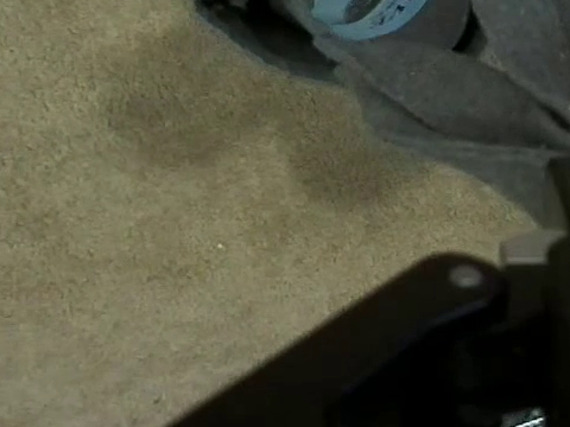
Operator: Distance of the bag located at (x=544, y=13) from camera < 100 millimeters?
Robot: no
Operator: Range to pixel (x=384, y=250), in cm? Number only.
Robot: 140.8
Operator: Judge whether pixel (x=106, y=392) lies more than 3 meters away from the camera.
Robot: no
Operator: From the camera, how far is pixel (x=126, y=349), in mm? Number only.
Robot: 1521
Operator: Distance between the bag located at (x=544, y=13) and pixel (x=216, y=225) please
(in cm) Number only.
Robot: 123.7
